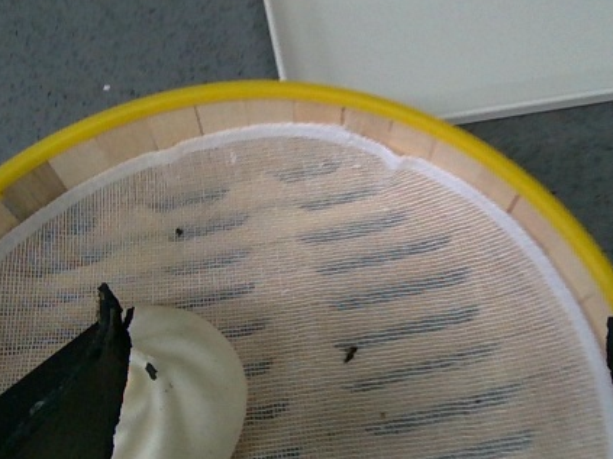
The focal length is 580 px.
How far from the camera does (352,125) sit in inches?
8.11

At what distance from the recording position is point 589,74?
11.57 inches

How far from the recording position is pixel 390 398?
7.22 inches

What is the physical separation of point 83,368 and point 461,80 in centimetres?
25.7

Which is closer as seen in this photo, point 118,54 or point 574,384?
point 574,384

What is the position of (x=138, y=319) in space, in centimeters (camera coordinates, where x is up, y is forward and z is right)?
(-2.6, 16.9, -4.9)

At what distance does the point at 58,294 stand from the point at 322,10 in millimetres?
210

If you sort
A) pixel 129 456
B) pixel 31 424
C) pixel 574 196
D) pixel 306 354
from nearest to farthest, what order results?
pixel 31 424 < pixel 129 456 < pixel 306 354 < pixel 574 196

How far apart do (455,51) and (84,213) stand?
0.675 ft

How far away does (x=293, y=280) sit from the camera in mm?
207

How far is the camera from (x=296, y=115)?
0.207 m

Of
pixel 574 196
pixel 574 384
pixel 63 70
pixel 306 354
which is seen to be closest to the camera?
pixel 574 384

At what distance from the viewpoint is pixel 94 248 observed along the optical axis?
0.211 meters

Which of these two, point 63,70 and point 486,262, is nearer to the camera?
point 486,262

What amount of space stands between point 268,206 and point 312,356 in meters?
0.060

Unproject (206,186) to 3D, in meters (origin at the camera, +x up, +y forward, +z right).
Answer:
(0.017, 0.220, -0.038)

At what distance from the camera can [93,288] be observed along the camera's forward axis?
205 millimetres

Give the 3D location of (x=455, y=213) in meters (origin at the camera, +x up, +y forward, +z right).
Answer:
(0.006, 0.202, 0.052)

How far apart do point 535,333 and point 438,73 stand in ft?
0.525

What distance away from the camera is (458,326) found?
0.194m

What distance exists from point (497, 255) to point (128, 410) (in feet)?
0.408

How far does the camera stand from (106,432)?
92mm

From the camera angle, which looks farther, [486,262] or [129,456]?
[486,262]
